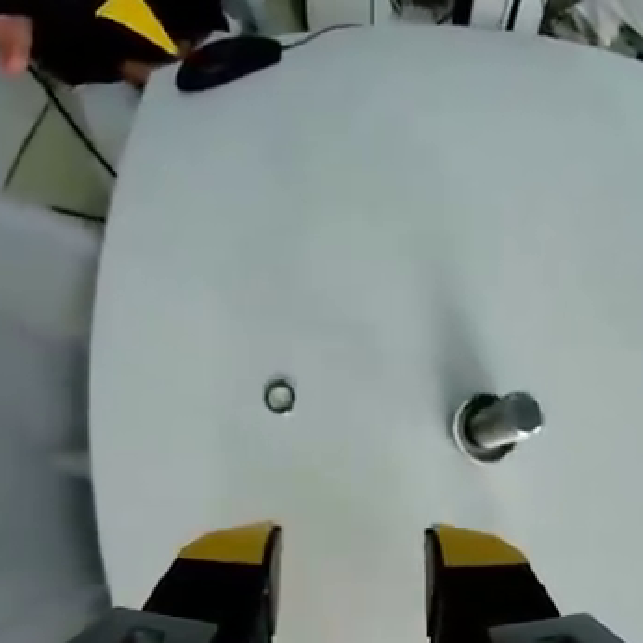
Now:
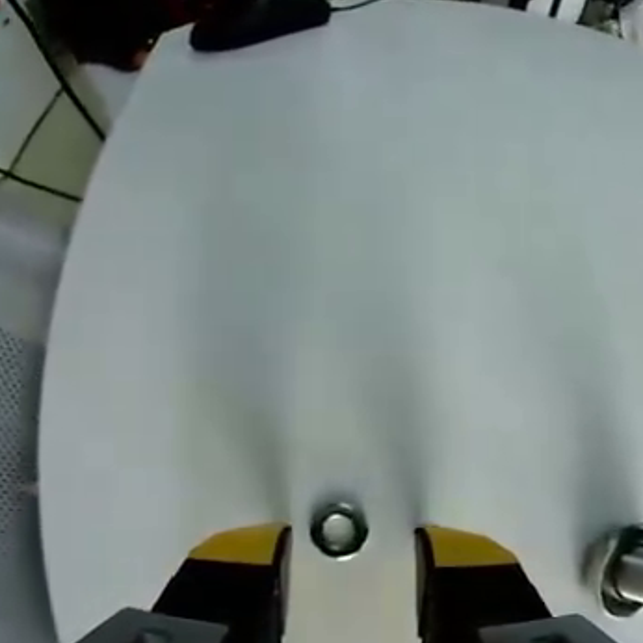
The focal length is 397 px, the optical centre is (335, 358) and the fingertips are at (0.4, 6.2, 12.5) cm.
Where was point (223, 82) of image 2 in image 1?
[206, 120]
